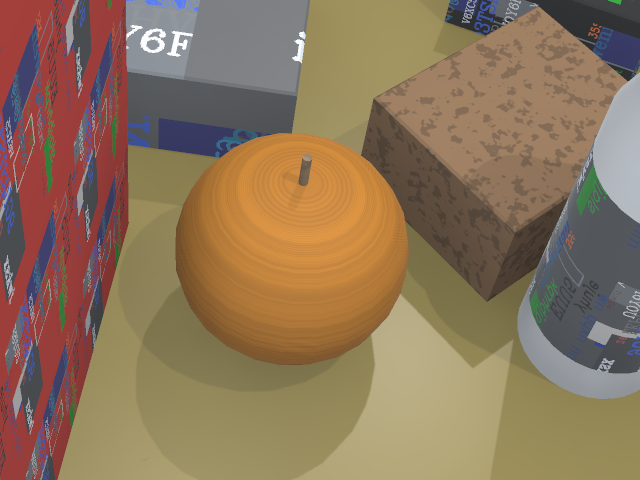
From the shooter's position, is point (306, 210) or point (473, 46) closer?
point (306, 210)

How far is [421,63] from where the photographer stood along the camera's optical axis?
0.438 m

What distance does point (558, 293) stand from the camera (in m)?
0.344

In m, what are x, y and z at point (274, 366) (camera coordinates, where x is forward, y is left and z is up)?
(0.360, 0.013, -0.036)

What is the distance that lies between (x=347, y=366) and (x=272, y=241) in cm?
6.2

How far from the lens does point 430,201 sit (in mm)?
379

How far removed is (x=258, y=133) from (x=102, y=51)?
0.107 m

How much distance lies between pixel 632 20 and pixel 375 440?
173 millimetres

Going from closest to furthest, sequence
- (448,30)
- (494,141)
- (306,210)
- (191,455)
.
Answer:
(306,210)
(191,455)
(494,141)
(448,30)

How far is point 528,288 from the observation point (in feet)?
1.221

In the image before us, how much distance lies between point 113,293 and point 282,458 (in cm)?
7.1

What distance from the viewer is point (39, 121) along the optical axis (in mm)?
236

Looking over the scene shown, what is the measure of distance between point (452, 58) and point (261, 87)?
61mm

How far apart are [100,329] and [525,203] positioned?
5.01 inches

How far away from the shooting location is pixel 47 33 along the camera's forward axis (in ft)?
0.755

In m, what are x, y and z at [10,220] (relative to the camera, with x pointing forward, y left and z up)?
(0.227, 0.056, 0.004)

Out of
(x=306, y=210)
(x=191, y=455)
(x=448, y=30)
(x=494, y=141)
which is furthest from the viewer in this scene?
(x=448, y=30)

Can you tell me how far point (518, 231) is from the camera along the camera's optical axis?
0.353 m

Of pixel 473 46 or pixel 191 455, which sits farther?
pixel 473 46

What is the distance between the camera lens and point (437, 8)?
17.93 inches

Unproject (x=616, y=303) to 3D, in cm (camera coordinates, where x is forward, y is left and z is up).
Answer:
(32.9, -7.8, -1.7)

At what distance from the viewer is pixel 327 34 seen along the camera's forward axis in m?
0.441

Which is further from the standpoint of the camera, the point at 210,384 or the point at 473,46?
the point at 473,46
